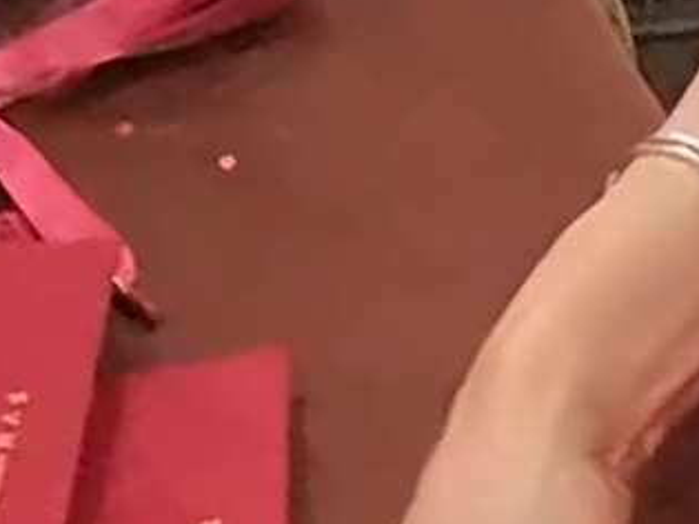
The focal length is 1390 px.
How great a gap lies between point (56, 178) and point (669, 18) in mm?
761

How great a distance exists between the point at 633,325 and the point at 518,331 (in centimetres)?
2.5

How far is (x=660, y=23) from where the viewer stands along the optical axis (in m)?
1.109

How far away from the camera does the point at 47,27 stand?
492 millimetres

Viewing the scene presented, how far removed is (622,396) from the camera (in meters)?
0.288

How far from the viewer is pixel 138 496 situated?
0.380 m

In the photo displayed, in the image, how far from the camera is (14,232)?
0.436 meters

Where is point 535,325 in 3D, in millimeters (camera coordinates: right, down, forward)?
(38, 13, 283)

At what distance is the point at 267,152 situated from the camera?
46.4cm

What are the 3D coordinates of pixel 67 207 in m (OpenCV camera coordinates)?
(-0.086, -0.016, 0.442)

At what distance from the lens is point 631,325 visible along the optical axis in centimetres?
28.9

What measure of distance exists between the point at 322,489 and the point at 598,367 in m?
0.121

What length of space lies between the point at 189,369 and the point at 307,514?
0.059 metres

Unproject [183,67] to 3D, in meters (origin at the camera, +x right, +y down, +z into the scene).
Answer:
(-0.055, -0.065, 0.482)

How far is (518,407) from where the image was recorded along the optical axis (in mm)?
277

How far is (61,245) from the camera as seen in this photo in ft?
1.405
